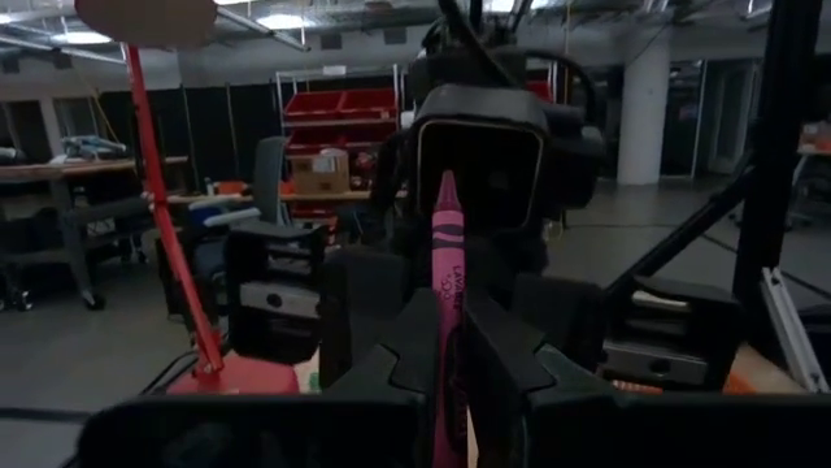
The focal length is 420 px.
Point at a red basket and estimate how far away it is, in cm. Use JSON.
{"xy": [368, 103], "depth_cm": 380.3}
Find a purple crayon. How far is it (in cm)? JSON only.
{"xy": [448, 219], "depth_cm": 11.3}
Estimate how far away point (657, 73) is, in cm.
494.0
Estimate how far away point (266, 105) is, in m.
4.238
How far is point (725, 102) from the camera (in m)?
4.985
